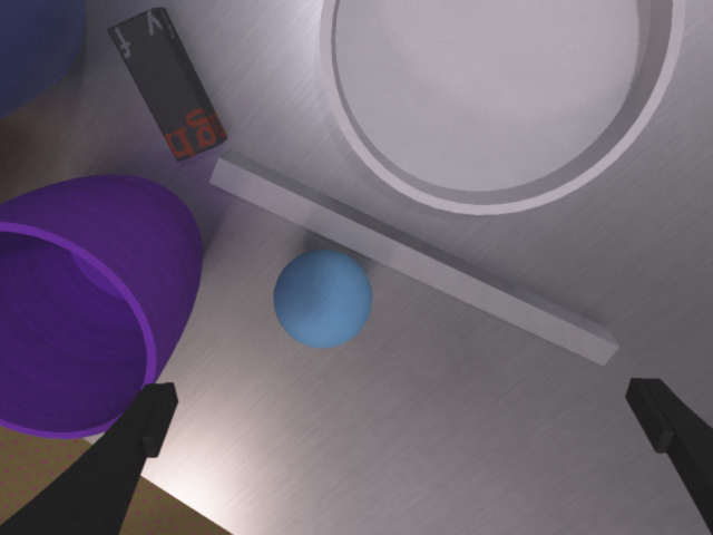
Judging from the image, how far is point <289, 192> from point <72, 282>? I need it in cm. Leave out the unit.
10.4
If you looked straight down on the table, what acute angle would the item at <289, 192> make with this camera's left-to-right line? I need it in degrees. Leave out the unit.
26
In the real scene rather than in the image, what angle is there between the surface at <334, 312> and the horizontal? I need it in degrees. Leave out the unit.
23
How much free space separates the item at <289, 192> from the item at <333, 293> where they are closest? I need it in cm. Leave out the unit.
0.3
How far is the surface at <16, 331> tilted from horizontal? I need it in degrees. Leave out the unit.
86
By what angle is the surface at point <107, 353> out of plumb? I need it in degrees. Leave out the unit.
6
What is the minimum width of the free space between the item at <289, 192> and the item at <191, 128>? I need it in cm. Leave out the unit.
0.4
